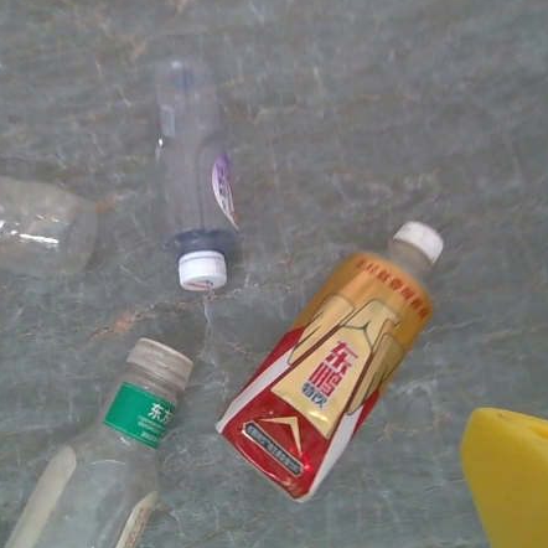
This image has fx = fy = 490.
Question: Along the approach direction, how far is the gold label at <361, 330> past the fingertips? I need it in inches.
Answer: 6.1 inches ahead.

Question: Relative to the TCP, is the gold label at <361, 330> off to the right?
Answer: Yep

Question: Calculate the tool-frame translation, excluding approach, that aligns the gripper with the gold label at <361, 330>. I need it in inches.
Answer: It's 3.1 inches right and 3.4 inches down in the gripper's frame.

